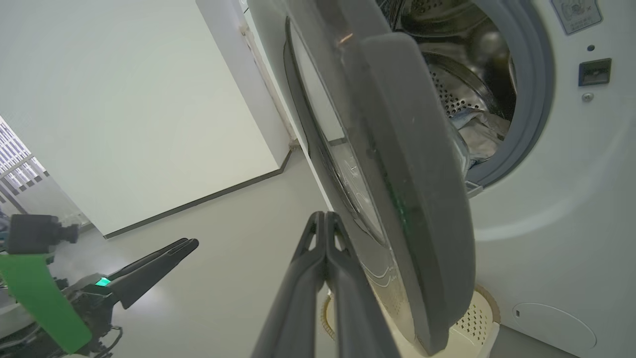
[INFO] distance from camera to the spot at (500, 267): 36 cm
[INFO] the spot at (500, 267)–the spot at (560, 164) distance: 19 cm
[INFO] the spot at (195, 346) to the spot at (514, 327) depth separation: 22 cm
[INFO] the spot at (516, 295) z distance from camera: 37 cm
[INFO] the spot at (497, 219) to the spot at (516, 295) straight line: 15 cm
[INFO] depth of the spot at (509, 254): 34 cm
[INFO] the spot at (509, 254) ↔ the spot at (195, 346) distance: 75 cm
